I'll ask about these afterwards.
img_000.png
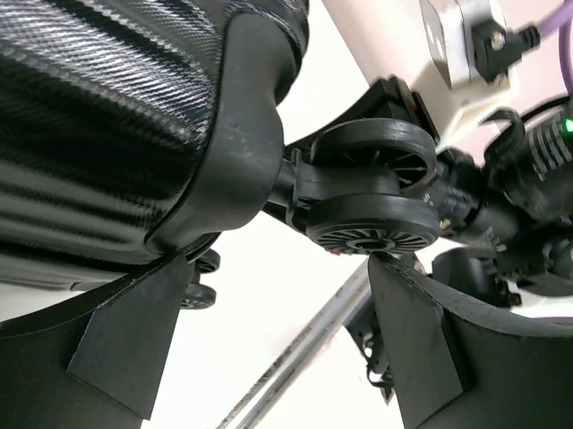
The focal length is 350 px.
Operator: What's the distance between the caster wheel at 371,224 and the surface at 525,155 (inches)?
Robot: about 5.1 in
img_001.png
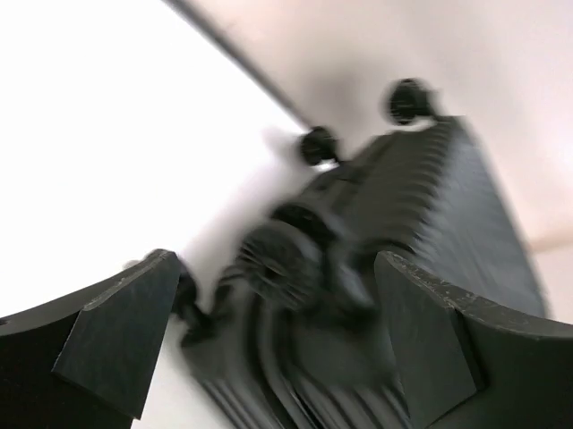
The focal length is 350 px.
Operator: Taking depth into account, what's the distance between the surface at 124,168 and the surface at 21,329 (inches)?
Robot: about 10.9 in
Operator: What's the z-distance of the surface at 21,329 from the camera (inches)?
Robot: about 2.7 in
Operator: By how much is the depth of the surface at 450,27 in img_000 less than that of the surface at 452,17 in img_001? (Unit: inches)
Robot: 10.8 in
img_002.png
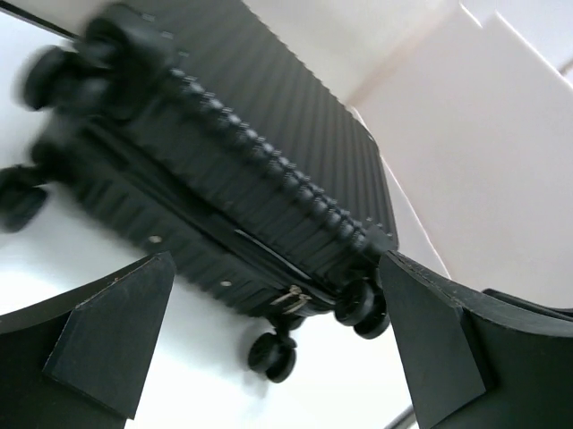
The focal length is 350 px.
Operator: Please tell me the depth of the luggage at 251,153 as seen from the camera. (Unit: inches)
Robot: about 12.6 in
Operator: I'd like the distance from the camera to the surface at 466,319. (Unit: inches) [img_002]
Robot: about 3.1 in
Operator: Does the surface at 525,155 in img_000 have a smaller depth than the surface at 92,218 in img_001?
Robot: yes
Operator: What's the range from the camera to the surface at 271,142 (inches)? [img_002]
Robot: about 13.1 in
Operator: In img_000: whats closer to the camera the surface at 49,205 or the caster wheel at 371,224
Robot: the surface at 49,205
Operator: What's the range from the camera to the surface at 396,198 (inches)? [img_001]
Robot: about 10.9 in
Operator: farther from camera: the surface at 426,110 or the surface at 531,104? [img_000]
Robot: the surface at 531,104
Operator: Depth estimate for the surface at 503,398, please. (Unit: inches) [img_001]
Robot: about 2.5 in
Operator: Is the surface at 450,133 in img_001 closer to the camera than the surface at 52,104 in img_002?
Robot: no
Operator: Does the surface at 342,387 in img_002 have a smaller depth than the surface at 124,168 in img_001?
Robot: no
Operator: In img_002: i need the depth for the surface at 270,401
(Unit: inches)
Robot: about 17.5 in
